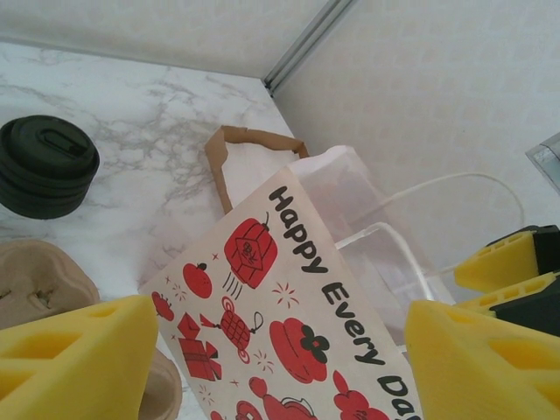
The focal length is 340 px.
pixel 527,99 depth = 56.0 centimeters
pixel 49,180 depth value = 32.4 centimeters
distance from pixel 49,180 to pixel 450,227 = 66.0 centimeters
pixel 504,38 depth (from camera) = 56.5 centimeters
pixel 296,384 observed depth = 27.8 centimeters
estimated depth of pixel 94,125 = 46.7 centimeters
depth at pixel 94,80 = 50.4 centimeters
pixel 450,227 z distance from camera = 67.3 centimeters
